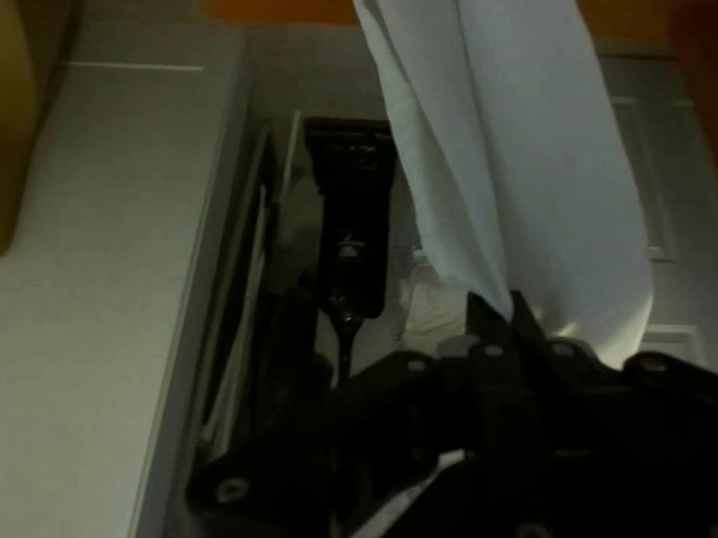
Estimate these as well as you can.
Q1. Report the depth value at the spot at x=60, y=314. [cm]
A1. 120.4 cm

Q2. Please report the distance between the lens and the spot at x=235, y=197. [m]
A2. 1.722 m

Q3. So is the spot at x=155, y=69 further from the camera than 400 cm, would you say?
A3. no

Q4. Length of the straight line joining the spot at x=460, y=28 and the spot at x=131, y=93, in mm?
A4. 1576 mm

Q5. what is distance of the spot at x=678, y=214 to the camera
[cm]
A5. 137.3 cm

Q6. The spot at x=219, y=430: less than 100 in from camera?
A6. yes

